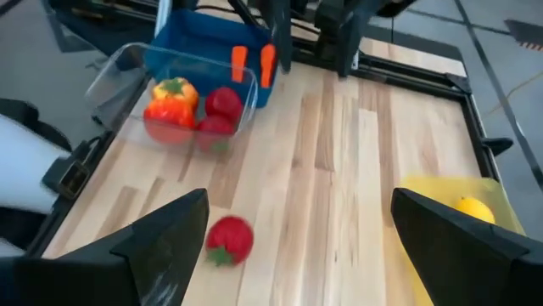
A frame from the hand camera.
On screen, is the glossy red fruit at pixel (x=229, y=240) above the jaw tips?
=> No.
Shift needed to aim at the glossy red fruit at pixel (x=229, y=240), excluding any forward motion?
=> Left by 7.2 centimeters, then down by 17.8 centimeters.
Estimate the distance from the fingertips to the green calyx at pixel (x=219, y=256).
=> About 29.1 centimeters.
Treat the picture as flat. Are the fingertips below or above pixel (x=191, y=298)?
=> Above.
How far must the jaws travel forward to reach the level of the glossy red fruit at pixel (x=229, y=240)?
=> About 20.4 centimeters.
